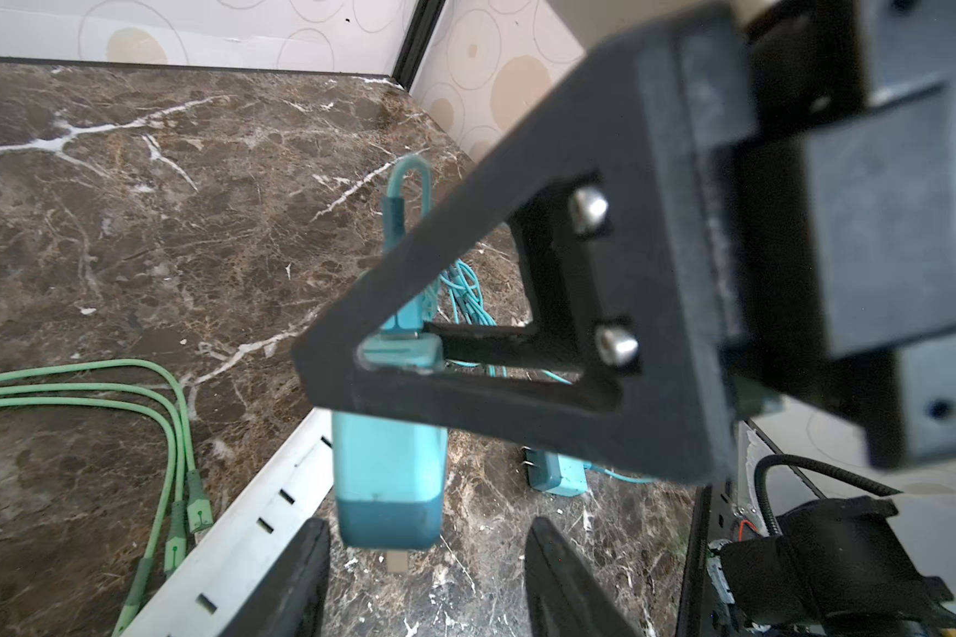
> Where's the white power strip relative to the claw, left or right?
left
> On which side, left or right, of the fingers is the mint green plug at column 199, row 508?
left
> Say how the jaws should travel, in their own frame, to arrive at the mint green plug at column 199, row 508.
left by 0.126 m, down by 0.088 m and forward by 0.078 m
